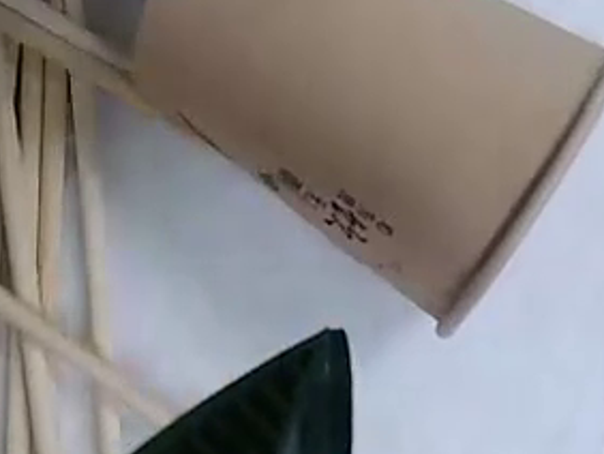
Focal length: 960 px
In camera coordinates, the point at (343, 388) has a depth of 0.13 m.
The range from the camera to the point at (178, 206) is 0.25 m.
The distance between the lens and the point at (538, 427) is 0.24 m.
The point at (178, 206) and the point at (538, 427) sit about 0.11 m from each other.
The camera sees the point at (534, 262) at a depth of 0.25 m.
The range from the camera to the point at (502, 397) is 0.24 m.
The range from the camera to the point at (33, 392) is 0.24 m.
